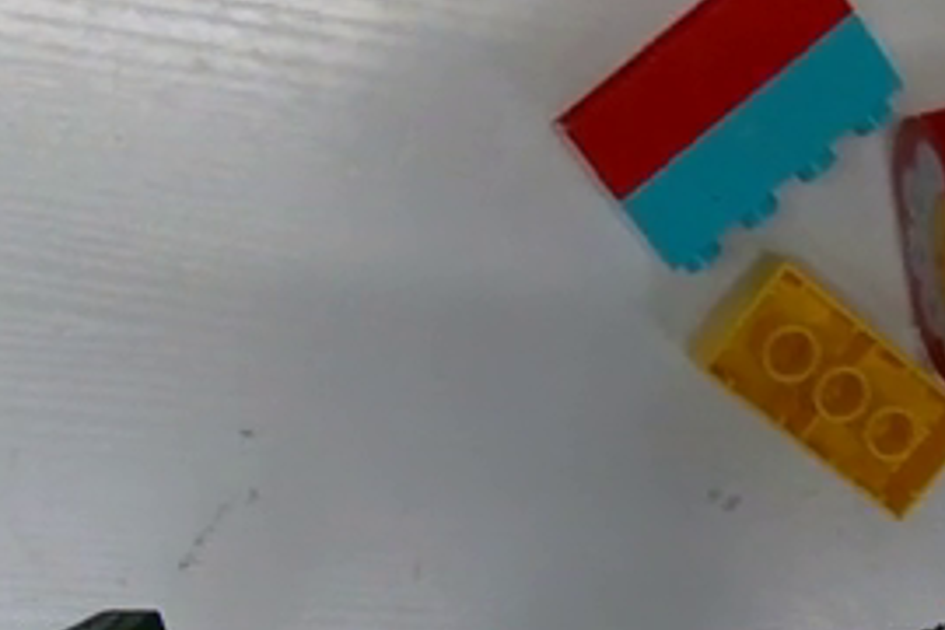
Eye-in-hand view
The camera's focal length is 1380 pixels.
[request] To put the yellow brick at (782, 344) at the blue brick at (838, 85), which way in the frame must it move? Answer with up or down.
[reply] Up
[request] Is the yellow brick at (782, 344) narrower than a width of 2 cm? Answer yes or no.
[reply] No
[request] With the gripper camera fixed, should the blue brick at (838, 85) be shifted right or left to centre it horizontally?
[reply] Left
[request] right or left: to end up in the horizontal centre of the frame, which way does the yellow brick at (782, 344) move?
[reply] Left
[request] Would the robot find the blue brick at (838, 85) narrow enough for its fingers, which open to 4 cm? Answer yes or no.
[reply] Yes
